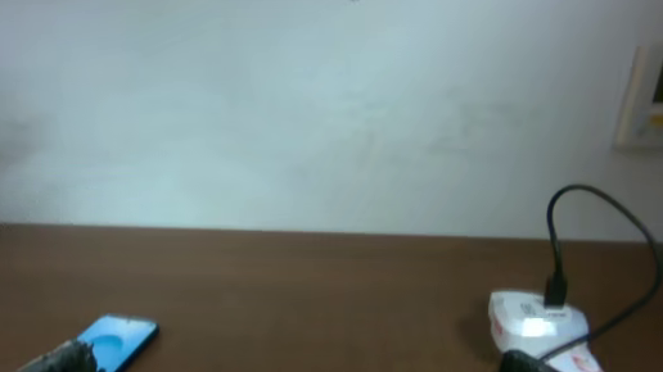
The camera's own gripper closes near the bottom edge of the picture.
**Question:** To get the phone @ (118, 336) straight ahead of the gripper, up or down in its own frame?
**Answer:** down

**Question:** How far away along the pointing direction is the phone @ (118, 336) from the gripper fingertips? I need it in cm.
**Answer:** 25.8 cm

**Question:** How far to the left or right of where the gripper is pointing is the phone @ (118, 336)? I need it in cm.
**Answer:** left 18.5 cm

